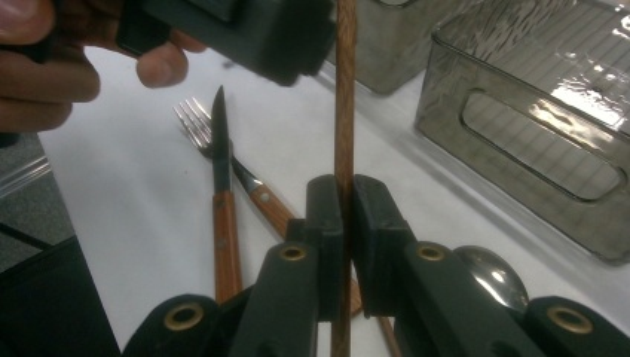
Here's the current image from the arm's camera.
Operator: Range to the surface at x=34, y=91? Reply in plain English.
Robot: Relative to the camera, the surface at x=34, y=91 sits at a depth of 5.0 in.
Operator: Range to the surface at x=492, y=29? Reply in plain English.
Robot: Relative to the camera, the surface at x=492, y=29 sits at a depth of 9.2 in.
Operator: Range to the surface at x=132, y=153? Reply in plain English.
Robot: Relative to the camera, the surface at x=132, y=153 sits at a depth of 9.9 in.
